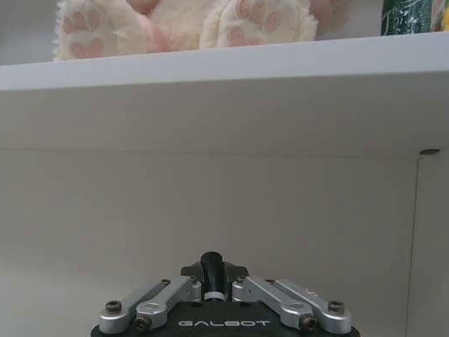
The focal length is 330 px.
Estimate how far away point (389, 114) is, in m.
0.206
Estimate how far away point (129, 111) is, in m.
0.251
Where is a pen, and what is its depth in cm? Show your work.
Location: (213, 272)
Endpoints: (203, 277), (226, 275)
Apparent size = √((226 − 203)² + (277 − 275)²) = 23 px
True size ≈ 1.4 cm
Distance from the camera = focal length × true size ÷ apparent size = 330 × 1.4 ÷ 23 = 20.1 cm
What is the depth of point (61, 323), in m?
0.481
